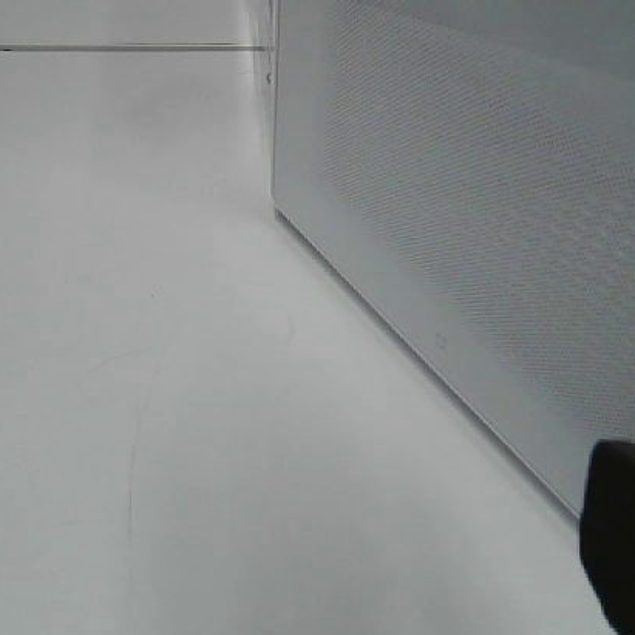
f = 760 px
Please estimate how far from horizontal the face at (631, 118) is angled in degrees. 88
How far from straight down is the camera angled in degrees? 42
